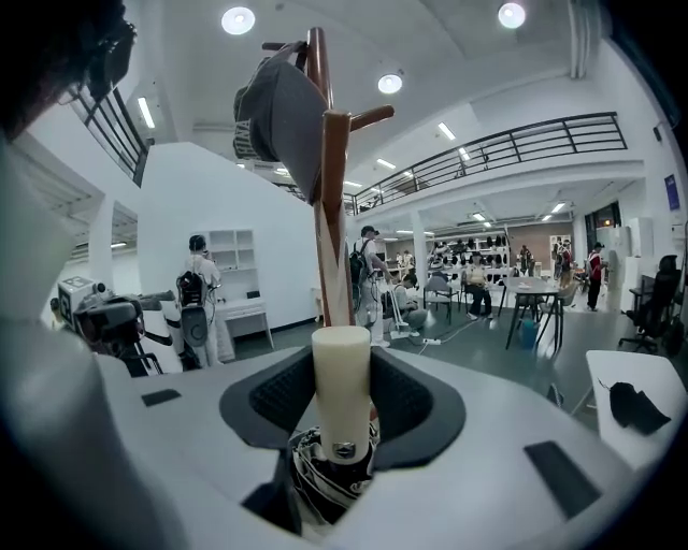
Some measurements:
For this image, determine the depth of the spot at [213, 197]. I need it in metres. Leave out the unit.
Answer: 2.022
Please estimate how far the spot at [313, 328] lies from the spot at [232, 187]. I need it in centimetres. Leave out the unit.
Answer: 291.1
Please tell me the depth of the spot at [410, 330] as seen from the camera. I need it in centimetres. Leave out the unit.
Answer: 243.4
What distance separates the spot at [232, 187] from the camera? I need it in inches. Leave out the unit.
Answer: 87.3
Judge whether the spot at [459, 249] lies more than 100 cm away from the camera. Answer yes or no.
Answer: Yes.
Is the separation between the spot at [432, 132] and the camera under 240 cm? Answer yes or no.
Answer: No.
